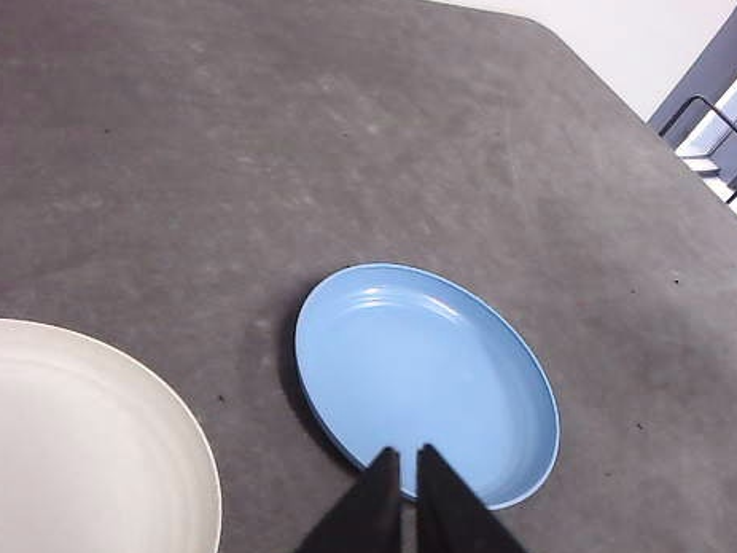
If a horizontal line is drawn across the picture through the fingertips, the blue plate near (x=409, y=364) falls above it.
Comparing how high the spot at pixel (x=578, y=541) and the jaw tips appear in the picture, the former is lower.
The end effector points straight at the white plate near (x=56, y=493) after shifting 17 cm left and 14 cm down.
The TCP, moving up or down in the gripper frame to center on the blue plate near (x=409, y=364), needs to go 15 cm down.
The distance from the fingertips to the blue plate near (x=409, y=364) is 39 cm.
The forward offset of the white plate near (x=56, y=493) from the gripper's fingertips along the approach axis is 19 cm.
